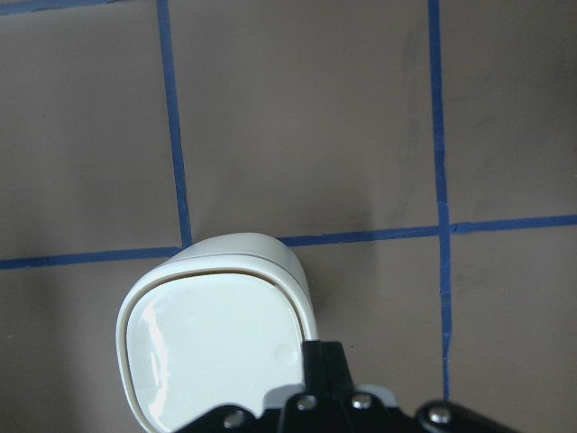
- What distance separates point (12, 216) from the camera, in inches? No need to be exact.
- The depth is 16in.
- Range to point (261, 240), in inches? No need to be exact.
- Maybe 14in.
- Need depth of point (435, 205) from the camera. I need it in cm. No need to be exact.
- It's about 39cm away.
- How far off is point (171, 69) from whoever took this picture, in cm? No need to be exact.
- 38cm, roughly.
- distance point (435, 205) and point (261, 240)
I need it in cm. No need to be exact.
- Just about 17cm.
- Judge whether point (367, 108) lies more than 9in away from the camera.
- Yes.
